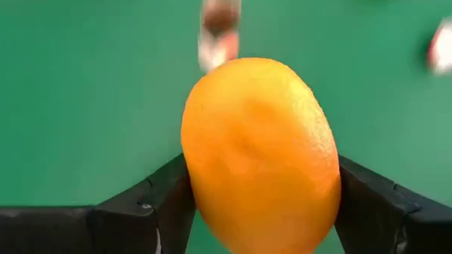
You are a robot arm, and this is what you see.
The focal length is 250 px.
Distance, please: fingertips to the orange oval fruit.
(A) 3.8 in
(B) 6.4 in
(C) 1.4 in
(D) 2.3 in
=> C
